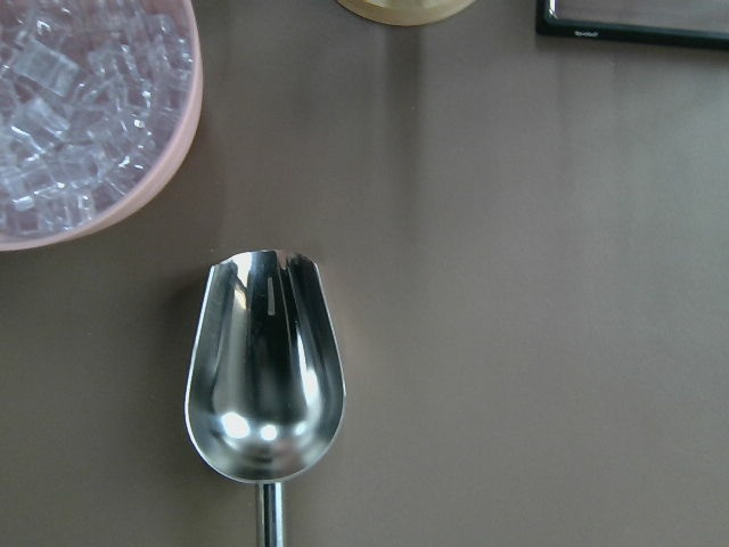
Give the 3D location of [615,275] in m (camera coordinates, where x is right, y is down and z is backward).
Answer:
(0.176, 0.002, -0.371)

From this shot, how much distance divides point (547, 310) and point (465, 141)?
0.432ft

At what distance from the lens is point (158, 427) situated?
0.357 meters

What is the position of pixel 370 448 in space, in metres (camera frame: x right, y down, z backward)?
(0.003, 0.121, -0.361)

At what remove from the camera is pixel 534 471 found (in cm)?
36.4

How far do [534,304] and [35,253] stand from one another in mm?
345

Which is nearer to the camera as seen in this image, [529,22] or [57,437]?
[57,437]

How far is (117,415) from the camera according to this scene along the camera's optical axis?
0.356 metres

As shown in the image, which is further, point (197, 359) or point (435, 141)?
point (435, 141)

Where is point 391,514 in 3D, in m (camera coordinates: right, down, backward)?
(0.017, 0.166, -0.359)

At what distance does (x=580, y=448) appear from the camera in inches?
14.39

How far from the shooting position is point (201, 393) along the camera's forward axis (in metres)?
0.325

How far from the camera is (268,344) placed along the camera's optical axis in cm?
33.8

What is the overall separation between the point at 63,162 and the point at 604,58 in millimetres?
364

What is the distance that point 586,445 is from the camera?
0.366 metres

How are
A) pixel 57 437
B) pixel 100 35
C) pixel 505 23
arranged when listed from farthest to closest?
pixel 505 23 > pixel 57 437 > pixel 100 35

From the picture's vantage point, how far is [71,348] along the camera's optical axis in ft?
1.171

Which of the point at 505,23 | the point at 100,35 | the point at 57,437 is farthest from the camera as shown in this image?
the point at 505,23

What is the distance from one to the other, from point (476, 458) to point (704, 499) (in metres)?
0.164

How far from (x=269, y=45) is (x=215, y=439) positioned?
0.267 metres

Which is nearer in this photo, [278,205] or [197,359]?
[197,359]

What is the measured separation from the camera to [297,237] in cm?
36.5

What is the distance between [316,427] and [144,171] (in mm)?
184
